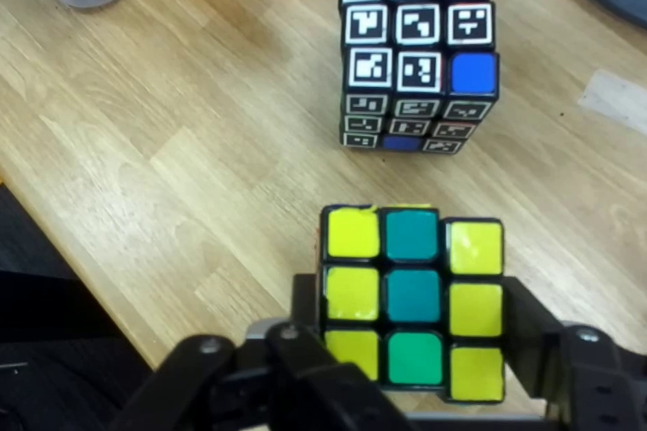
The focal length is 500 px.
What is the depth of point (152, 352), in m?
0.238
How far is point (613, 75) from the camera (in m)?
0.225
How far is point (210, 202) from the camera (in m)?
0.244
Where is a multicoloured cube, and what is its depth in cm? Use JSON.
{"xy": [409, 272], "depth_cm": 15.4}
